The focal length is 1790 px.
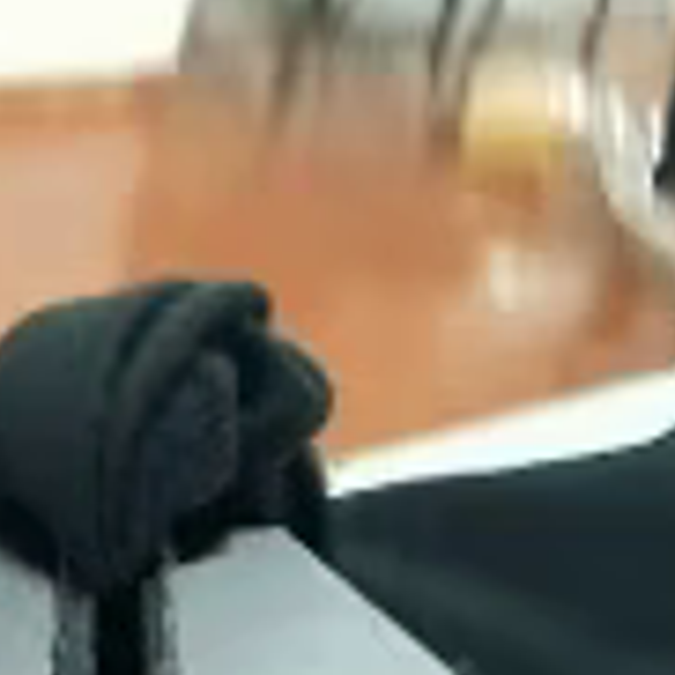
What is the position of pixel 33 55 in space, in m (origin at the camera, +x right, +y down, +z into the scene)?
(-0.554, -0.516, 3.209)

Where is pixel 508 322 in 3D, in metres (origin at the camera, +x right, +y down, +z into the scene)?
(0.306, -0.028, 3.282)

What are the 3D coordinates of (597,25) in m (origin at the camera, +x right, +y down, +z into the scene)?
(0.522, -0.630, 3.643)

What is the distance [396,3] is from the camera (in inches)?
138.04

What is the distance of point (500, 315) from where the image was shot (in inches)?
130.19

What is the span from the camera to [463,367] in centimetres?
310.8

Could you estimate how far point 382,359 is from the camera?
306.5 centimetres

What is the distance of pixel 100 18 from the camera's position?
10.589 ft

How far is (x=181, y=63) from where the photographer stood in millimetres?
3368

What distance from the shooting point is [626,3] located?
3620 millimetres

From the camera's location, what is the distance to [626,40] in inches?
144.19

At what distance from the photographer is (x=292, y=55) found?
3.505m
